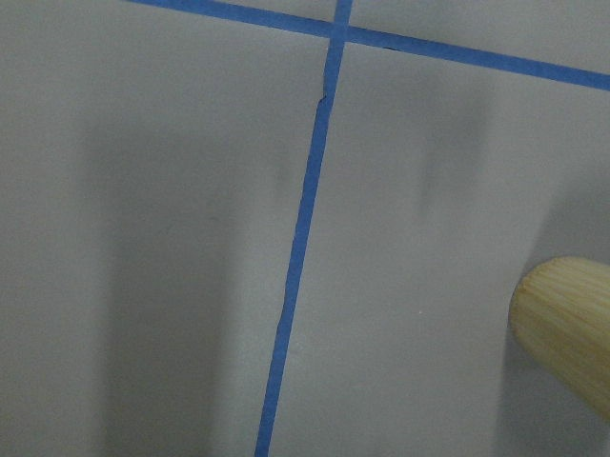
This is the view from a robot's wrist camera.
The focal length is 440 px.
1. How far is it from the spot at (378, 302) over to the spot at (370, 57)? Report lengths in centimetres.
16.9
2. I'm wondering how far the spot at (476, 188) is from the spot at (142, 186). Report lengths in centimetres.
23.1
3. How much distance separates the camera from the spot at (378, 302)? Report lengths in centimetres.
31.7
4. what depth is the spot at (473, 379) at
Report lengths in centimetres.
32.5
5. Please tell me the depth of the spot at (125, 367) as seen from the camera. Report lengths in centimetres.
32.3
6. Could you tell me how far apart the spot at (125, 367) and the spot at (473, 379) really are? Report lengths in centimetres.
25.6
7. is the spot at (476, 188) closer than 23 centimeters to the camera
No.
